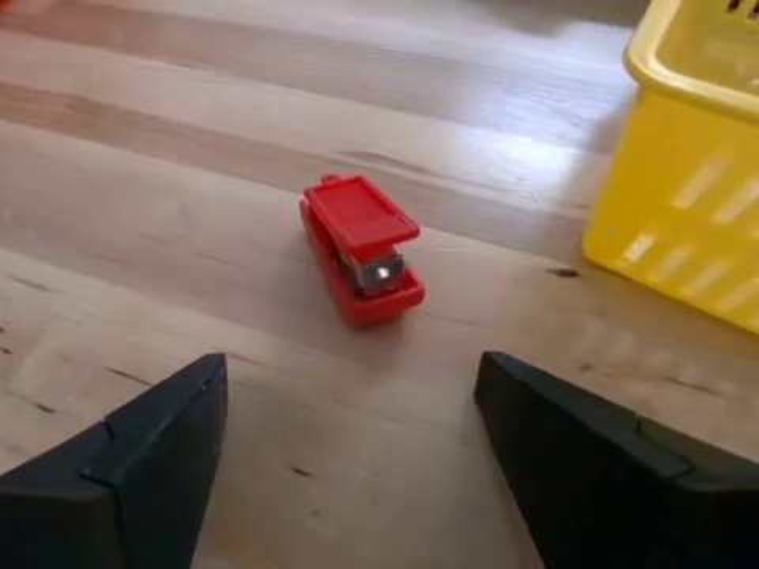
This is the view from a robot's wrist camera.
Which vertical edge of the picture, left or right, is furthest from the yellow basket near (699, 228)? left
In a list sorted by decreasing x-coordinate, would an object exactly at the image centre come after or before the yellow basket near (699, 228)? after
